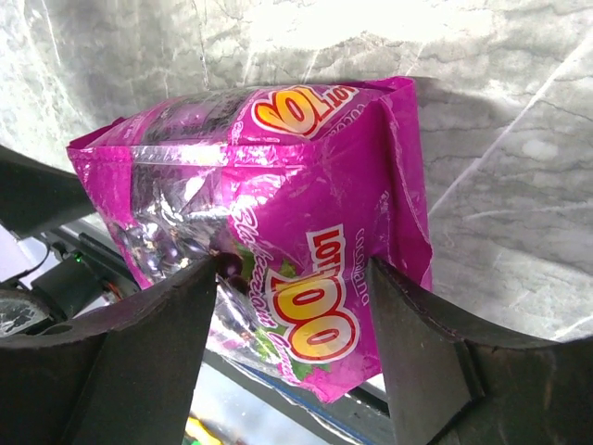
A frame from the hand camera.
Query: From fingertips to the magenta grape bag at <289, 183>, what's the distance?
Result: 0.050 meters.
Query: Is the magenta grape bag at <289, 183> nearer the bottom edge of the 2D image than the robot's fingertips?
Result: No.
